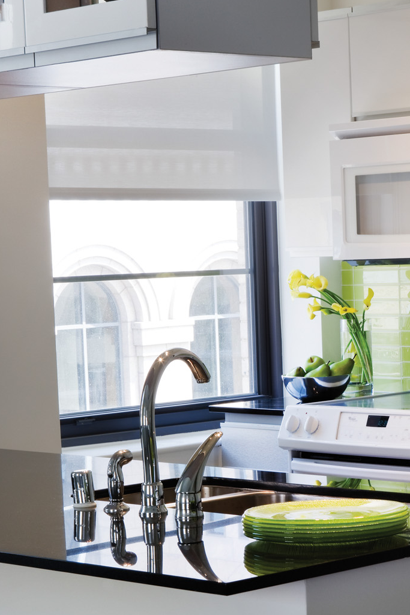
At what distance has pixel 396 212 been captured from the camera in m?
4.57

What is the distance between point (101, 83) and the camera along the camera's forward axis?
274 cm

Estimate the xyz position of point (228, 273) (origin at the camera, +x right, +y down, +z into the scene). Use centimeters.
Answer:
(10, -14, 541)

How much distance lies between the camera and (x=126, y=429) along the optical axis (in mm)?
4979

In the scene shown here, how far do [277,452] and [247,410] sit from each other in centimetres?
22

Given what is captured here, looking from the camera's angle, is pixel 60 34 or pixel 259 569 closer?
pixel 259 569

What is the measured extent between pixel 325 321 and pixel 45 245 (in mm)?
1671

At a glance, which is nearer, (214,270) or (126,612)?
(126,612)

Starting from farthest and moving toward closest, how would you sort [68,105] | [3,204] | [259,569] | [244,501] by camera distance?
1. [68,105]
2. [3,204]
3. [244,501]
4. [259,569]

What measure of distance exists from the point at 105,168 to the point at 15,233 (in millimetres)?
885

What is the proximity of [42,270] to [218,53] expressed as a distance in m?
1.80

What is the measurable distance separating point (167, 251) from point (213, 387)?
62 cm

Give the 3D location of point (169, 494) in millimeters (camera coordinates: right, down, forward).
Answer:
(-89, 465, 3230)

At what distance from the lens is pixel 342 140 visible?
4.69 m

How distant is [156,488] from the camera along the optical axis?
8.03ft

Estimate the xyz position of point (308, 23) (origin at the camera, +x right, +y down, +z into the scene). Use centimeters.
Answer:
(19, -51, 241)

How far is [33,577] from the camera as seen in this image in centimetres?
250

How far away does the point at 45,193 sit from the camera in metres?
4.00

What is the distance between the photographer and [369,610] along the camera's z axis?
2091 mm

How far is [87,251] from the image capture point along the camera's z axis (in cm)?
493

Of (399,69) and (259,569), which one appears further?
(399,69)

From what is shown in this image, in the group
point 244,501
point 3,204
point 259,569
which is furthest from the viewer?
point 3,204

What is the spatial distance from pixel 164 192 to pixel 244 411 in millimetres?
872
